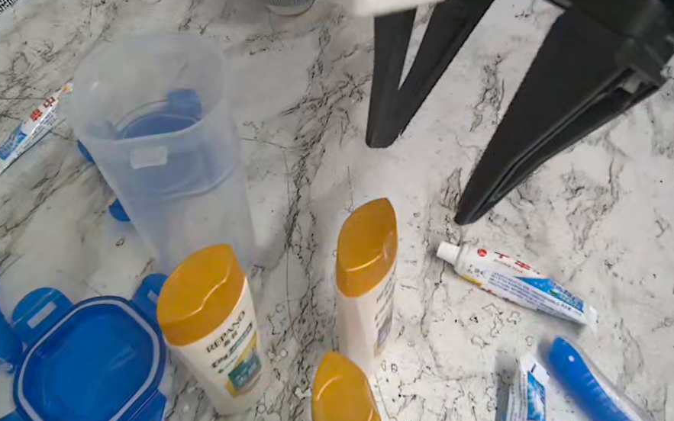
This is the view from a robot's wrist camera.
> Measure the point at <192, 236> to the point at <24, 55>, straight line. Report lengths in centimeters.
32.1 cm.
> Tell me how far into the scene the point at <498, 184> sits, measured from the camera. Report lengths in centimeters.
17.7 cm.
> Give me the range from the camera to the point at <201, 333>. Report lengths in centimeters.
21.0 cm.
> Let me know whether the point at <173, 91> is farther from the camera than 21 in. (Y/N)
N.
